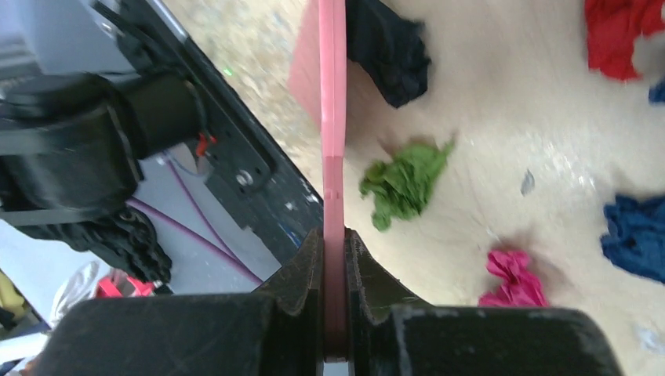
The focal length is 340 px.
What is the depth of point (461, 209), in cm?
21.2
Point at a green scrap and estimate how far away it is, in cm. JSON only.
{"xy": [404, 181], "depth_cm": 21.4}
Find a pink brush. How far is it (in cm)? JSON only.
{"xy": [334, 157], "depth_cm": 13.5}
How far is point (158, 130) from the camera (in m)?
0.26
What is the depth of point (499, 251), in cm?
21.0
